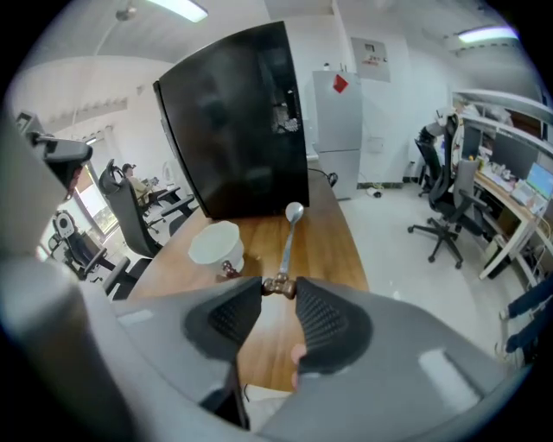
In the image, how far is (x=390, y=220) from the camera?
118.9cm

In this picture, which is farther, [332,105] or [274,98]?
[332,105]

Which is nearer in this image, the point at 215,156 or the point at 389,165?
the point at 215,156

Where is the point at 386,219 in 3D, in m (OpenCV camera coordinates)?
(1.225, 0.041, 1.220)

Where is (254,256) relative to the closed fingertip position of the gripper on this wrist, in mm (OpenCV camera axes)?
(-49, 42, 186)

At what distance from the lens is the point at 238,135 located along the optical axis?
0.268 m

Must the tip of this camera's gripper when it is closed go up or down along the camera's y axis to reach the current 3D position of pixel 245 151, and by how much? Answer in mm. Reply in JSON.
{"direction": "up", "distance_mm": 210}

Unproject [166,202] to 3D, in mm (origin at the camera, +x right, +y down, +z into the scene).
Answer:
(-2615, -319, 2467)

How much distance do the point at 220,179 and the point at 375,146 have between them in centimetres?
201.9

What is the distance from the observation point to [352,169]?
1404 millimetres

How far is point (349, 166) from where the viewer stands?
1381 mm

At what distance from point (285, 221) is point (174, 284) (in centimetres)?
34.2

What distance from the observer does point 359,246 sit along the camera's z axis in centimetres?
105.4

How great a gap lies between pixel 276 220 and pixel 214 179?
21.9 cm

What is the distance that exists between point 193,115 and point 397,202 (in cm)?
216.0

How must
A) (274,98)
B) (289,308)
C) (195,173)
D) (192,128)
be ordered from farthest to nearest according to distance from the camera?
(195,173) > (192,128) > (274,98) > (289,308)

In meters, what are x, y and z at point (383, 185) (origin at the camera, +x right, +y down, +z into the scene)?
(1.639, -0.485, 1.680)

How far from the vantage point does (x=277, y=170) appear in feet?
1.025

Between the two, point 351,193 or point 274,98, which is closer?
point 274,98

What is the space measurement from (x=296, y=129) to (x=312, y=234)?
0.247 meters

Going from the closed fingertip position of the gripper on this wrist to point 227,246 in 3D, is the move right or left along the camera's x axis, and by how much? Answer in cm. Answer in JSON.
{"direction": "left", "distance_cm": 10.1}

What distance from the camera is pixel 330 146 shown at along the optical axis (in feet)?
4.136

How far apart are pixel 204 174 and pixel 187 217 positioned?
603 millimetres

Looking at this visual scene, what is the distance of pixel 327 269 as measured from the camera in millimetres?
234

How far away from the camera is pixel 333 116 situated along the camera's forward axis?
106.7cm

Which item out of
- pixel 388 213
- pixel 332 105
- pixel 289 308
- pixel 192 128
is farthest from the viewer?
pixel 388 213

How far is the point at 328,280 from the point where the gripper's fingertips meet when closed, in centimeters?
16.4
